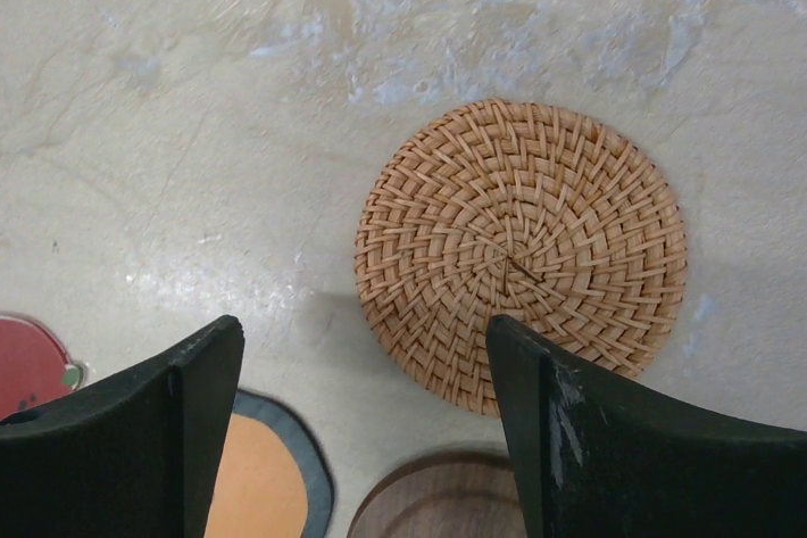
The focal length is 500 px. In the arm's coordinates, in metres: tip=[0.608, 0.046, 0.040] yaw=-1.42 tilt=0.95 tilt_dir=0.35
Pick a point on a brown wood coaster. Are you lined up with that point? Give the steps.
Brown wood coaster: at (446, 497)
Where the gripper would land, going straight down: (376, 320)
Error right in the image ≈ 0.023 m
Error up in the image ≈ -0.058 m
Image right, in the arm's axes = (cos(yaw), sin(yaw)) = (cos(-1.42), sin(-1.42)) = (0.150, -0.989)
Image up, in the arm's axes = (-sin(yaw), cos(yaw)) = (0.989, 0.150)
Move = error right × image right + error up × image up = 0.023 × (0.150, -0.989) + (-0.058) × (0.989, 0.150) = (-0.054, -0.031) m
Goal = tip + move = (0.608, 0.046) + (-0.054, -0.031) = (0.554, 0.015) m
Length of the move = √((-0.054)² + (-0.031)²) = 0.062 m
Lined up (within 0.02 m)? 0.062 ≥ 0.02, so no
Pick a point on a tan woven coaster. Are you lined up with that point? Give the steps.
Tan woven coaster: at (522, 218)
Where the gripper would land, going straight down: (376, 320)
Error right in the image ≈ 0.046 m
Error up in the image ≈ 0.032 m
Image right, in the arm's axes = (cos(yaw), sin(yaw)) = (cos(-1.42), sin(-1.42)) = (0.150, -0.989)
Image up, in the arm's axes = (-sin(yaw), cos(yaw)) = (0.989, 0.150)
Move = error right × image right + error up × image up = 0.046 × (0.150, -0.989) + 0.032 × (0.989, 0.150) = (0.039, -0.041) m
Goal = tip + move = (0.608, 0.046) + (0.039, -0.041) = (0.647, 0.005) m
Length of the move = √(0.039² + (-0.041)²) = 0.057 m
Lined up (within 0.02 m)? 0.057 ≥ 0.02, so no
